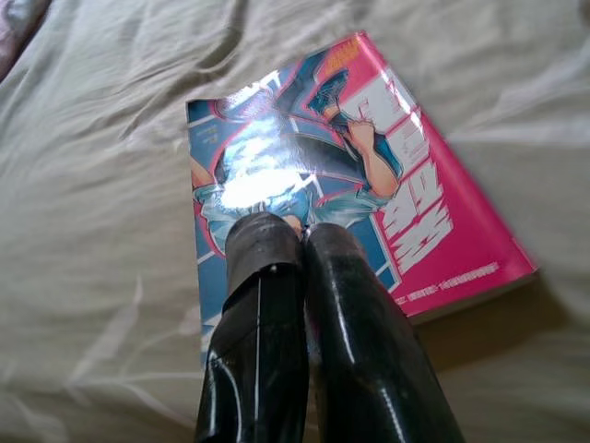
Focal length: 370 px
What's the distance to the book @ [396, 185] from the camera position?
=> 17.8 cm
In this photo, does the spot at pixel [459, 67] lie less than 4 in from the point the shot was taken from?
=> no
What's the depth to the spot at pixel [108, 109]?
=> 38.9 cm
